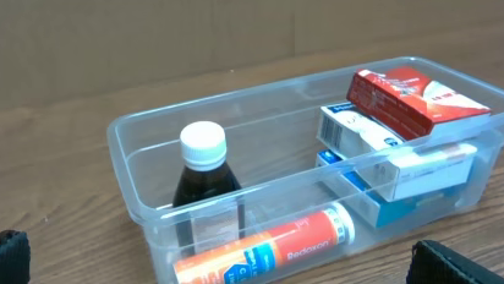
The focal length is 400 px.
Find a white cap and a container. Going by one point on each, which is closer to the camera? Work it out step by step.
White cap: pixel (204, 147), depth ≈ 25.3 cm
Container: pixel (267, 114), depth ≈ 37.0 cm
Depths: 25.3 < 37.0
Closer to the camera: white cap
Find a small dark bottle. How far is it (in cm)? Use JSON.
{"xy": [207, 181], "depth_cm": 26.5}
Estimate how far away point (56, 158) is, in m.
0.454
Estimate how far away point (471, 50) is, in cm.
66.6
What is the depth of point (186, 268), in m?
0.260
